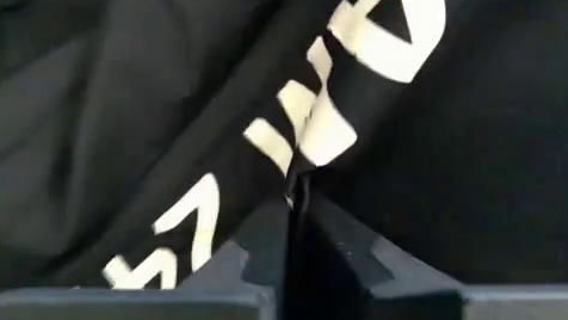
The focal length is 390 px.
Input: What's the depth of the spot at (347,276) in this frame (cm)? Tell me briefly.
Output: 6.7 cm, roughly.
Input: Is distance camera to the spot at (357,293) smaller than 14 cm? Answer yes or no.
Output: yes
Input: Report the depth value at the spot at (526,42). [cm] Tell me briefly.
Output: Approximately 9.8 cm.
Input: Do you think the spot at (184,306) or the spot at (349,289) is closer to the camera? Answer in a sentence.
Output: The spot at (184,306) is closer.
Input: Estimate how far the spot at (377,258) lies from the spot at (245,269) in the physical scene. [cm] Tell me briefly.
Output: approx 2.3 cm
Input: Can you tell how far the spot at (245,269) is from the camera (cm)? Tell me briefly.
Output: Roughly 6.3 cm.
